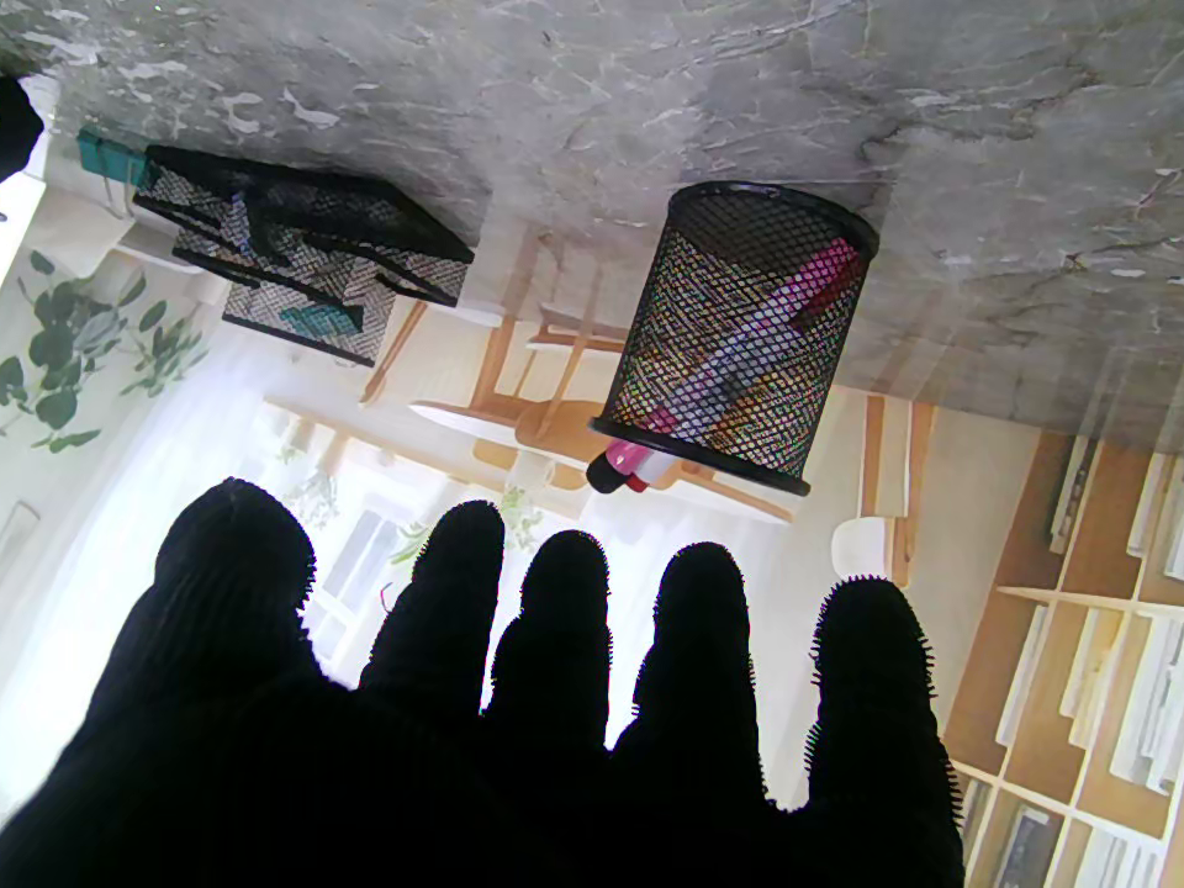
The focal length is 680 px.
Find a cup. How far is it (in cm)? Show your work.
Position in the image: (739, 333)
Opposite edges: (641, 294), (839, 356)
Size in pixels = √((839 − 641)² + (356 − 294)²) = 207 px
Physical size ≈ 7.9 cm
Distance = focal length × physical size / size in pixels = 680 × 7.9 / 207 = 26.0 cm
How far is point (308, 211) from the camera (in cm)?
41.0
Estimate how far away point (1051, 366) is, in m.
0.322
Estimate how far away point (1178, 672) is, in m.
0.376
